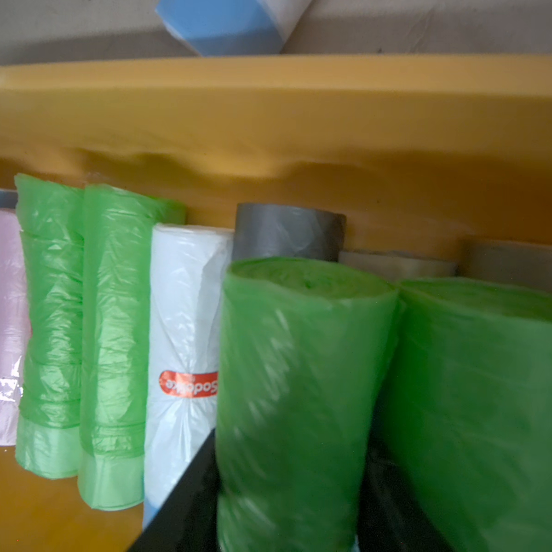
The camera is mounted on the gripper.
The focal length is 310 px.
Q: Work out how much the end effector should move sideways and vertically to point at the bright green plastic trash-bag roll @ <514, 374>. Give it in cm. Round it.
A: 4 centimeters to the right, 4 centimeters up.
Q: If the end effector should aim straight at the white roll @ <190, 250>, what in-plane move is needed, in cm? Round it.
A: 4 centimeters to the left, 4 centimeters up.
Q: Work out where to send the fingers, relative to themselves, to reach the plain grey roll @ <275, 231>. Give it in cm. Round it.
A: 1 centimeter to the left, 5 centimeters up, 4 centimeters forward.
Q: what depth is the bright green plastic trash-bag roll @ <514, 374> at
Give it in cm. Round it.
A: 6 centimeters.
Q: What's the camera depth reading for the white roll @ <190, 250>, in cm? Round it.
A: 13 centimeters.
